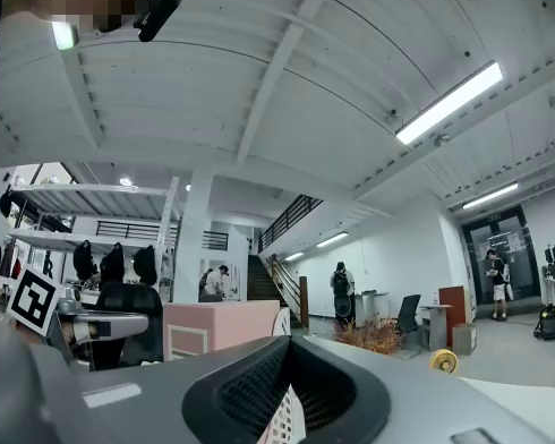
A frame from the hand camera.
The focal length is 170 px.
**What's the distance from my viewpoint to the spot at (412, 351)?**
1.71 m

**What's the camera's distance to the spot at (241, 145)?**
1.89 m

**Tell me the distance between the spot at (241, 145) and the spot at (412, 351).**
3.75 m

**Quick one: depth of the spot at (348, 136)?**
1.91 m

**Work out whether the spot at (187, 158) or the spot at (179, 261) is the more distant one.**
The spot at (187, 158)

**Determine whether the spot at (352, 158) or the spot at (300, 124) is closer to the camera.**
The spot at (300, 124)

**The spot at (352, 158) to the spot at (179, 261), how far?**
2.45 m

